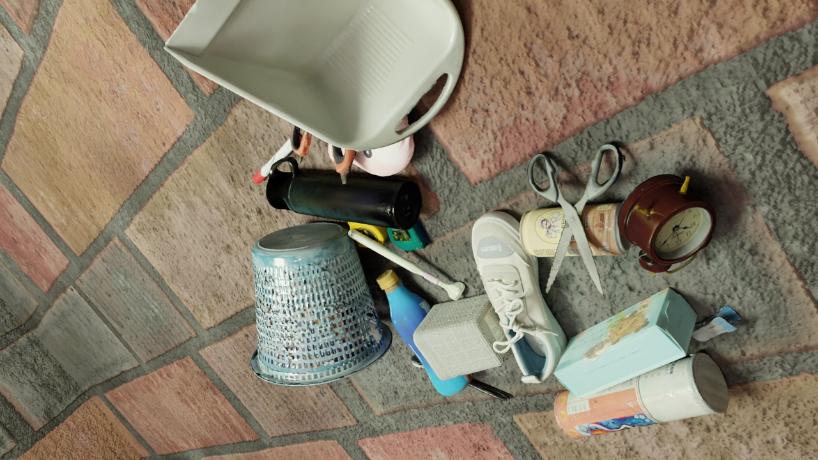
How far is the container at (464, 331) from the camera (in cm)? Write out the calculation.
Opposite edges: (417, 348), (501, 326)
True size across the view ≈ 12.5 cm
Apparent size = √((501 - 417)² + (348 - 326)²) = 87 px
Focal length ≈ 590 px
Depth = focal length × true size / apparent size = 590 × 12.5 / 87 = 84.8 cm
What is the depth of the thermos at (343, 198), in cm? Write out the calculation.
Opposite edges: (267, 180), (420, 209)
True size across the view ≈ 22.4 cm
Apparent size = √((420 - 267)² + (209 - 180)²) = 156 px
Depth = focal length × true size / apparent size = 590 × 22.4 / 156 = 84.7 cm
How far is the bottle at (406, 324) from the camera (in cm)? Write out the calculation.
Opposite edges: (386, 271), (454, 394)
True size across the view ≈ 21.9 cm
Apparent size = √((454 - 386)² + (394 - 271)²) = 141 px
Depth = focal length × true size / apparent size = 590 × 21.9 / 141 = 91.6 cm
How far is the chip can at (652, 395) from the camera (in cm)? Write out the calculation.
Opposite edges: (554, 410), (725, 380)
True size across the view ≈ 22.4 cm
Apparent size = √((725 - 554)² + (410 - 380)²) = 174 px
Depth = focal length × true size / apparent size = 590 × 22.4 / 174 = 76.0 cm
